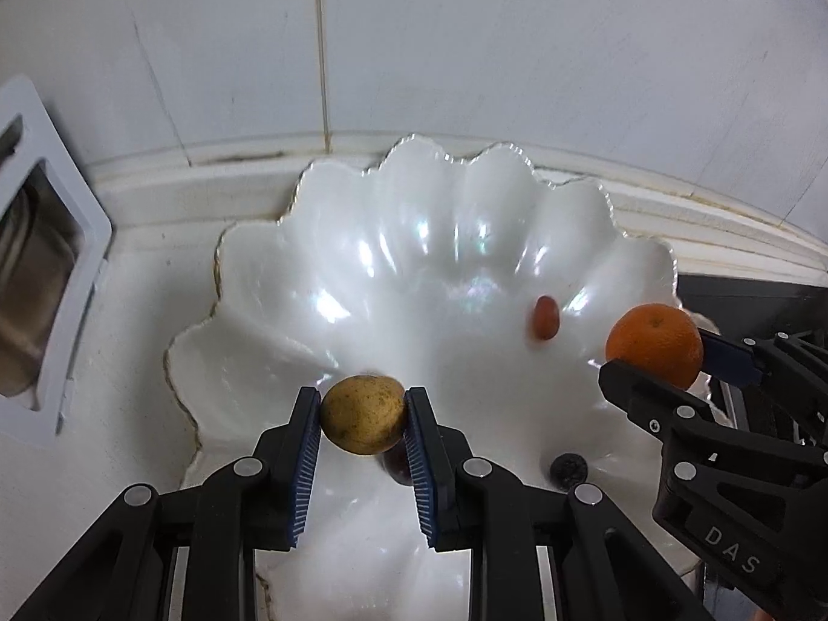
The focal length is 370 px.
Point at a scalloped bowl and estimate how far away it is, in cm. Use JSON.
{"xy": [411, 270], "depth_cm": 22.4}
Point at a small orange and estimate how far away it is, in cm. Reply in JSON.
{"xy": [656, 338], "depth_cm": 11.0}
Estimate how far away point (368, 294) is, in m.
0.21
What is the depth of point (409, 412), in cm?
10.8
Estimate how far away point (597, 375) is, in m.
0.20
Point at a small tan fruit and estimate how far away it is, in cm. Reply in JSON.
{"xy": [364, 412], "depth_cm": 10.5}
